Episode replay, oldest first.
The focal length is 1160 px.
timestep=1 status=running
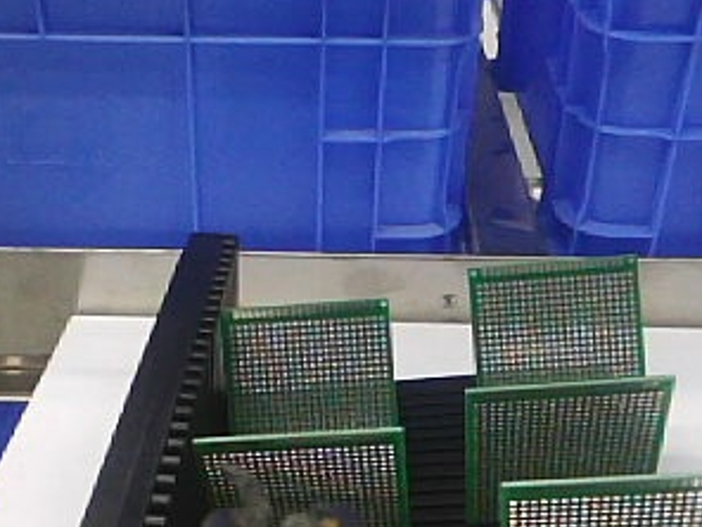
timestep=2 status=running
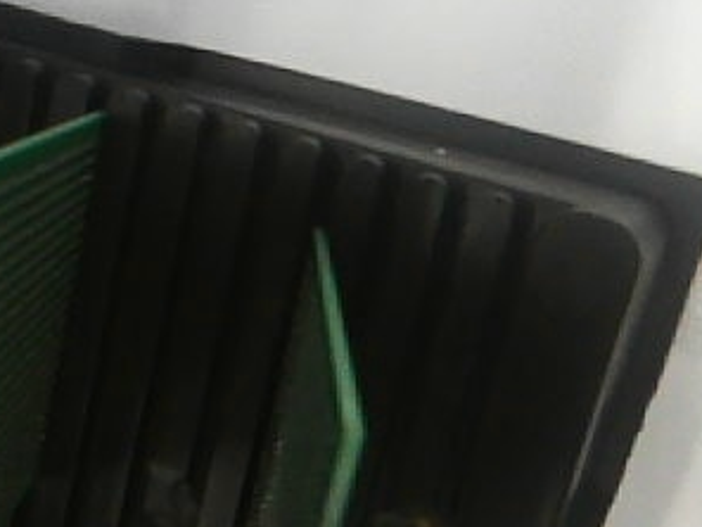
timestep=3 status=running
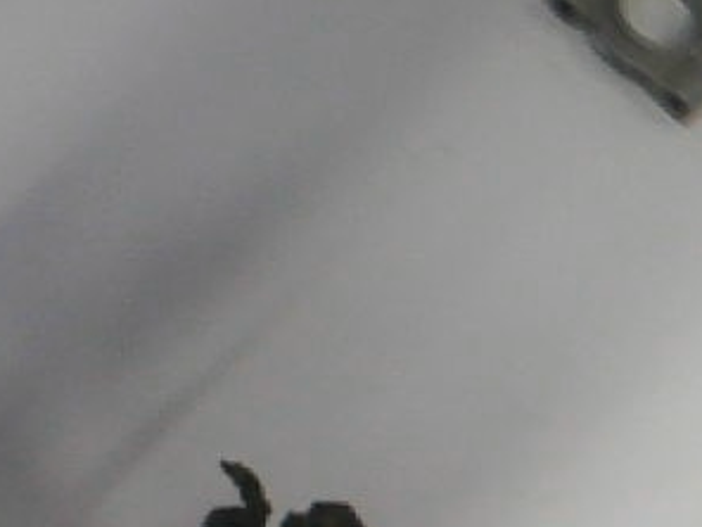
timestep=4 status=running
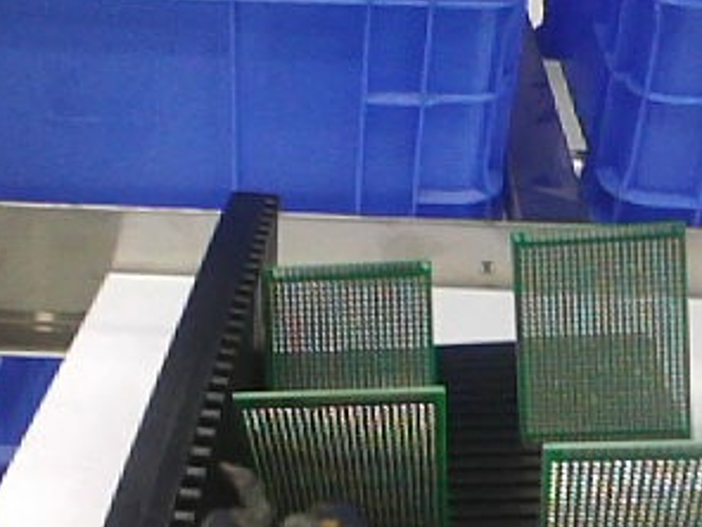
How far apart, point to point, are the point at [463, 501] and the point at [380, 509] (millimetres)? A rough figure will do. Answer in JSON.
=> {"value_mm": 41}
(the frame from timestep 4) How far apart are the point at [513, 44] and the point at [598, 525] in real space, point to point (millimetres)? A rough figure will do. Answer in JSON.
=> {"value_mm": 316}
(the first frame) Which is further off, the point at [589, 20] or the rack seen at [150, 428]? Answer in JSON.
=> {"value": "point at [589, 20]"}
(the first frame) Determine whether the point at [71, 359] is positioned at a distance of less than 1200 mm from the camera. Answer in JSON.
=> {"value": true}
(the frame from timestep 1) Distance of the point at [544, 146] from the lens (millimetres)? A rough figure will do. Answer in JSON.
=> {"value_mm": 674}
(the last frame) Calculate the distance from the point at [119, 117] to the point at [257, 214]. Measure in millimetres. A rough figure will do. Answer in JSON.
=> {"value_mm": 163}
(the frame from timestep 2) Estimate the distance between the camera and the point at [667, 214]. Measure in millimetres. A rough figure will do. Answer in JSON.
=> {"value_mm": 180}
